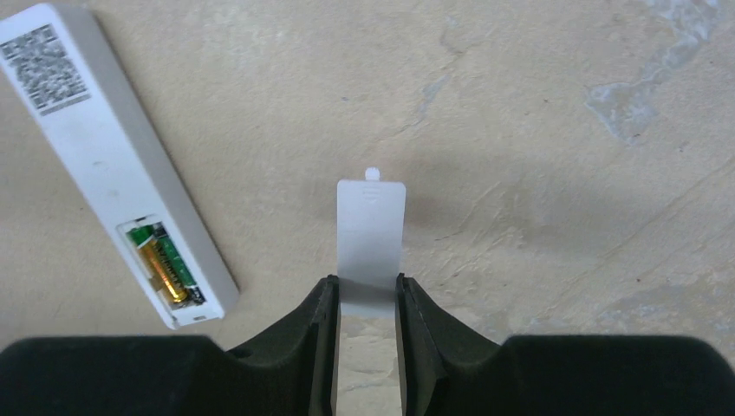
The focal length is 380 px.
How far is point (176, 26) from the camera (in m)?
0.157
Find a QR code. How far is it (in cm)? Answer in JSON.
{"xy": [34, 54], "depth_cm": 14.5}
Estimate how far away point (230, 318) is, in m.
0.214
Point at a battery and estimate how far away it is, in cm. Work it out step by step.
Location: (166, 282)
Edge pixels: (137, 228), (178, 302)
Apparent size = sqrt((178 - 137)^2 + (302 - 228)^2) = 85 px
Physical size ≈ 4.2 cm
Depth = focal length * physical size / apparent size = 380 * 4.2 / 85 = 18.8 cm
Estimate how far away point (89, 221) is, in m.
0.196
